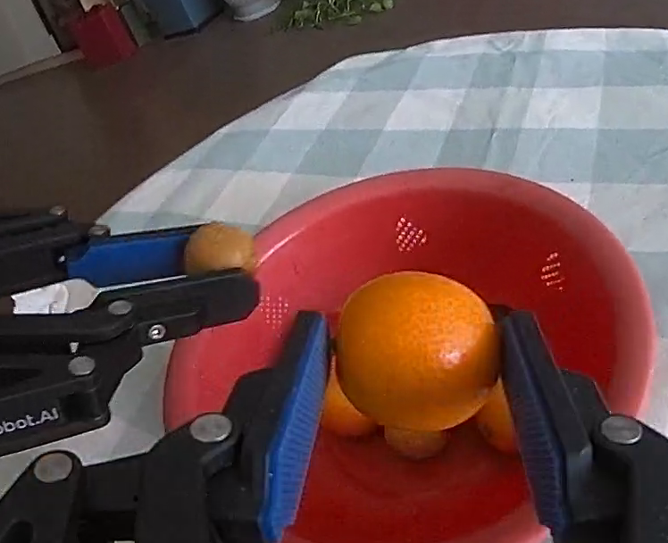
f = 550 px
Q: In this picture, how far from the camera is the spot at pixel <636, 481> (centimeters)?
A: Maybe 6.7 cm.
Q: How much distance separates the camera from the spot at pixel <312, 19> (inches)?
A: 76.0 in from the camera.
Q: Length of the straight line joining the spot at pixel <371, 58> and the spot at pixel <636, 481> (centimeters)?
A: Best guess: 51.0 cm.
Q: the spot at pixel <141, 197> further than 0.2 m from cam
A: Yes
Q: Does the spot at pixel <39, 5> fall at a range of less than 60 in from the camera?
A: No
